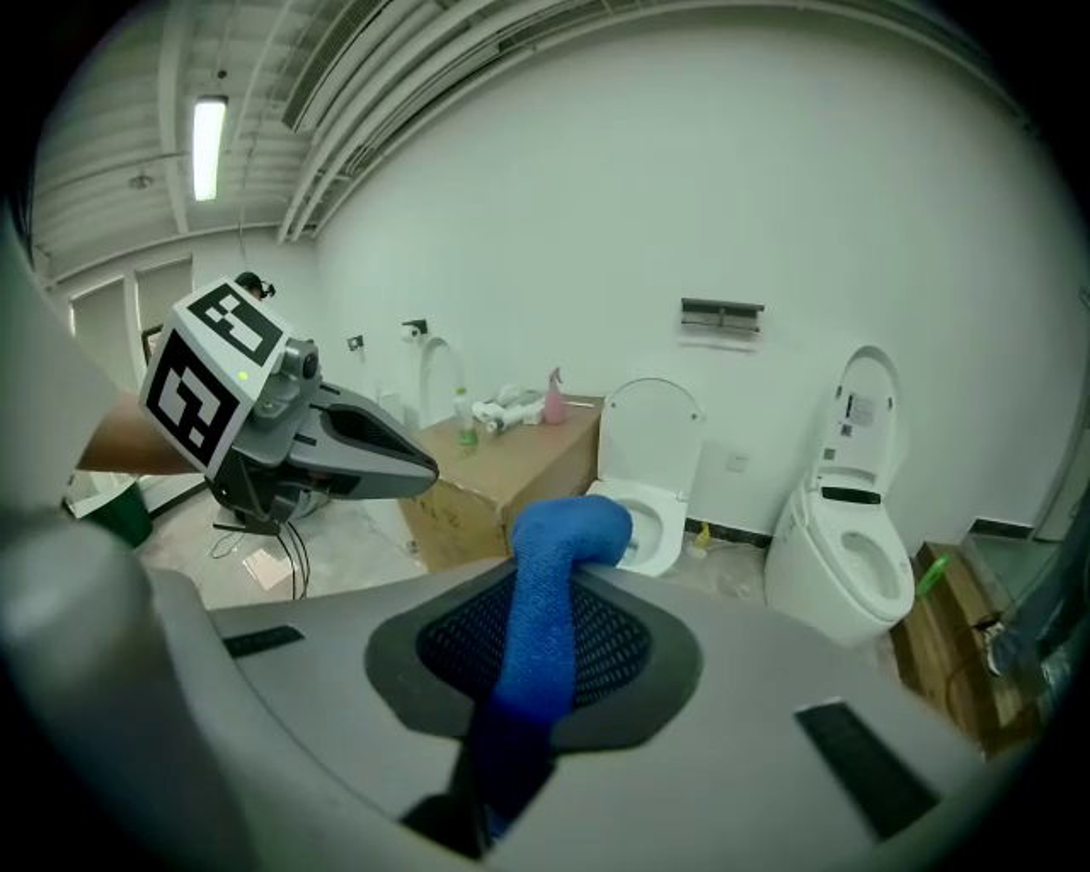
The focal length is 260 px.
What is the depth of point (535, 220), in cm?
104.8
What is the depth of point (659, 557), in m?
0.680
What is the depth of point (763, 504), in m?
0.971
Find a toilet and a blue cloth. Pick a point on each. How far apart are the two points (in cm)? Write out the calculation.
Toilet: pixel (653, 423), depth ≈ 87.0 cm
Blue cloth: pixel (557, 533), depth ≈ 9.9 cm
Difference in the image plane ≈ 39.7 cm
Depth difference = 87.0 − 9.9 = 77.1 cm
Straight-line distance = √(difference in the image plane² + depth difference²) = √(39.7² + 77.1²) = 86.7 cm
